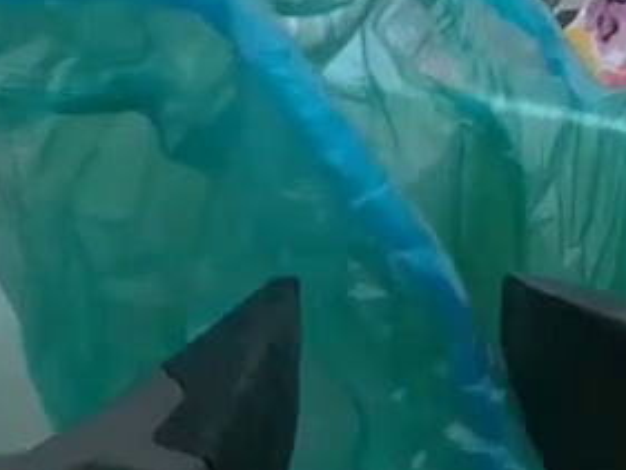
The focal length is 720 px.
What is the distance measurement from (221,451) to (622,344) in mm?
43

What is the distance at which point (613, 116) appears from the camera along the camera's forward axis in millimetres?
232

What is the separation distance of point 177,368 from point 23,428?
0.16 meters

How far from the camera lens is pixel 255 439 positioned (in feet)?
0.26

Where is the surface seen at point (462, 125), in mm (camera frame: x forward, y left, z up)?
(235, -49, 36)

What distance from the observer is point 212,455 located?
0.07 meters

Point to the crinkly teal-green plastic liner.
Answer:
(284, 197)

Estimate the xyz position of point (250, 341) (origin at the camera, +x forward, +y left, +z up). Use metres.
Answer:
(0.083, 0.007, -0.012)

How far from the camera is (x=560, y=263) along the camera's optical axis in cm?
23.7

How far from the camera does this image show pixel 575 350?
0.08 meters

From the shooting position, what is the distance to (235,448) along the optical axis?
0.240ft

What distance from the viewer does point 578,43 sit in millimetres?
1678

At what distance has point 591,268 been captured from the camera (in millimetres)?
233
